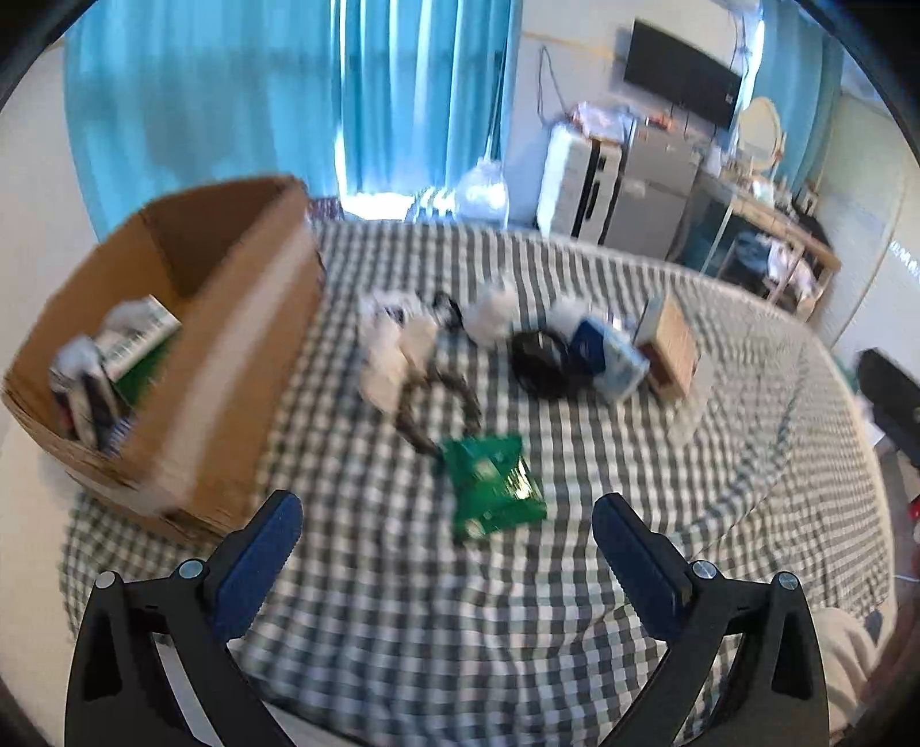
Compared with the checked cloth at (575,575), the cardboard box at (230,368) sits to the left in the photo.
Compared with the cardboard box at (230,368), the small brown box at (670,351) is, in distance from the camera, farther.
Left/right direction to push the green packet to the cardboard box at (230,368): left.
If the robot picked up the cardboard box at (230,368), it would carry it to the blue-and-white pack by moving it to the right in the frame.
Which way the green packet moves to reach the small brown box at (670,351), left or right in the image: right.
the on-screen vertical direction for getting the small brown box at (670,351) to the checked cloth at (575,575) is down
